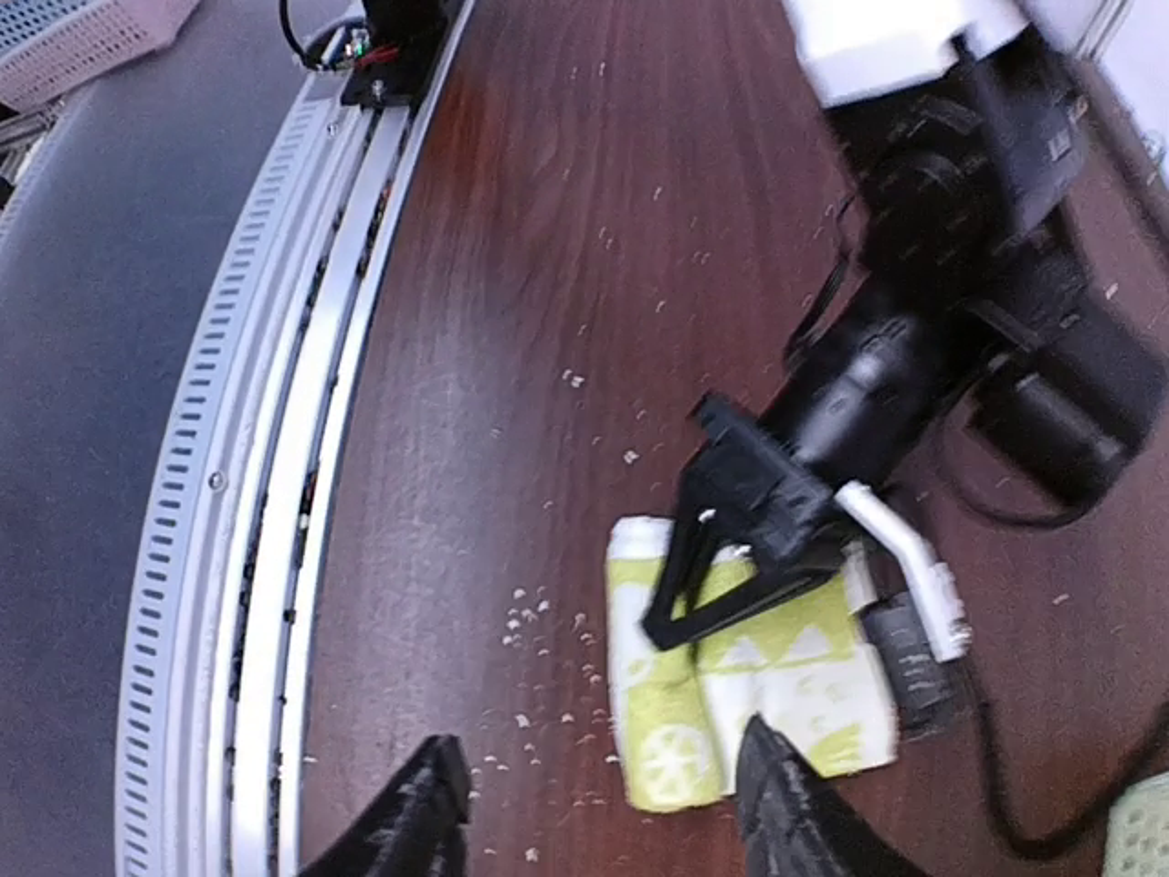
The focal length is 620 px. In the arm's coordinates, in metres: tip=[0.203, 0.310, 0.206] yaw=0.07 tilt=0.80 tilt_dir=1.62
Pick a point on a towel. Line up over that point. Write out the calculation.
Towel: at (797, 665)
Where the gripper would land: (598, 706)
Gap right in the image ≈ 0.091 m
Gap up in the image ≈ 0.014 m
Image right, in the arm's axes = (cos(yaw), sin(yaw)) = (cos(0.07), sin(0.07)) = (0.998, 0.070)
Image up, in the arm's axes = (-sin(yaw), cos(yaw)) = (-0.070, 0.998)
Move = gap right × image right + gap up × image up = 0.091 × (0.998, 0.070) + 0.014 × (-0.070, 0.998) = (0.090, 0.020) m
New position = tip + move = (0.203, 0.310) + (0.090, 0.020) = (0.293, 0.330) m
Distance to move = √(0.090² + 0.020²) = 0.092 m
Lined up before moving (within 0.02 m)? 0.092 ≥ 0.02, so no
